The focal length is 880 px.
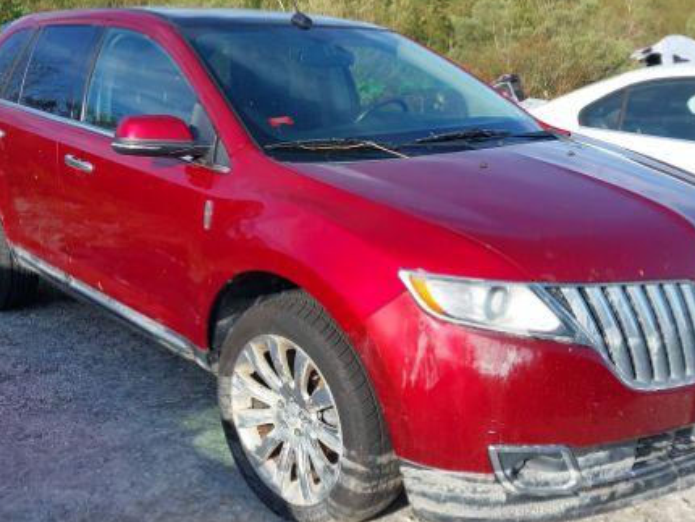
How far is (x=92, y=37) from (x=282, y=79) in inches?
47.0

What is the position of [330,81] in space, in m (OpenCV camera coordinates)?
(-0.07, -0.78, 3.81)

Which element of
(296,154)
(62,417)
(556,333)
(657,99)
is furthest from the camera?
(657,99)

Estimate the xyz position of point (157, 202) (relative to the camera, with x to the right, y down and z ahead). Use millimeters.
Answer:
(-772, -237, 3537)

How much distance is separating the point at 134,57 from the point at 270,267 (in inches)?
58.9

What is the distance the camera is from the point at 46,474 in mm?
3422

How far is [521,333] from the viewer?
8.12 feet

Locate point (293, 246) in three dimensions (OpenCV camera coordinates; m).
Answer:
(-0.18, -0.05, 2.87)

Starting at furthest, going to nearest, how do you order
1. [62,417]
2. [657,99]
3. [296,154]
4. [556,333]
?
[657,99] → [62,417] → [296,154] → [556,333]

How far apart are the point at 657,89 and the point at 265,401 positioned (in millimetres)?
4094

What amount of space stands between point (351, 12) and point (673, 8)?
16.2 metres

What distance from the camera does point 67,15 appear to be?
4.61 meters

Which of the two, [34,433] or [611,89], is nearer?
[34,433]

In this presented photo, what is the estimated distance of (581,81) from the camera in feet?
40.4

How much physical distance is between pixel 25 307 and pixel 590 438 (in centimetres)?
386

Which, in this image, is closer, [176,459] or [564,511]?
[564,511]

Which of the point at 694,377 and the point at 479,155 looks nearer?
the point at 694,377

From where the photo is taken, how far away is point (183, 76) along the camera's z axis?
3574mm

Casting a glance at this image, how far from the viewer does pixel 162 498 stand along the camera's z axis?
3.27 meters

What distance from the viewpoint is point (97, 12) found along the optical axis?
4365mm

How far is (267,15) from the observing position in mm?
4207

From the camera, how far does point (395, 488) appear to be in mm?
2847

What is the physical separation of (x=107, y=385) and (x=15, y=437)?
2.03ft
